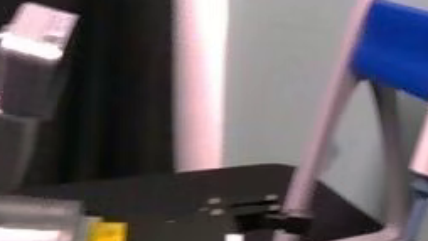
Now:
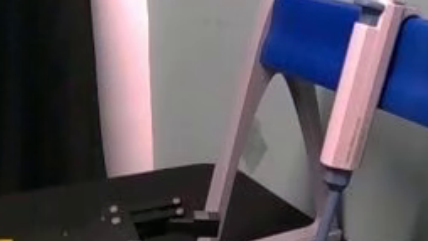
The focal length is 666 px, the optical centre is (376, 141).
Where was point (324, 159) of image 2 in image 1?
[415, 166]
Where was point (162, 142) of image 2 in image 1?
[233, 140]
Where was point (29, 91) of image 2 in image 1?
[112, 84]
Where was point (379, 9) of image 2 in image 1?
out of view
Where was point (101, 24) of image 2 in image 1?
[183, 23]
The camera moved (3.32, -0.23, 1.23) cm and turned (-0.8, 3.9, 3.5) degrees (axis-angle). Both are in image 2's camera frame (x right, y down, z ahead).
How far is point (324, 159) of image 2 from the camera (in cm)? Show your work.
Match in image 1: (415, 166)
Lens distortion: small
Without the rotation = (415, 166) rotated by (0.8, -3.9, -3.5) degrees = (371, 156)
Shift in x = 371 - 324 = 47 px
Pixels from centre = 371 - 376 = -5 px
Depth = (focal length * move right - pixels from centre * move ahead) / shift = (666 * 3.32 - (-5) * 1.23) / 47 = (2211.12 - (-6.15)) / 47 = 2217.27 / 47 = 47.2 cm
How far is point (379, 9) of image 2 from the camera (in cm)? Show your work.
Match in image 1: out of view, so can't triangulate
Depth by eye: about 44.6 cm
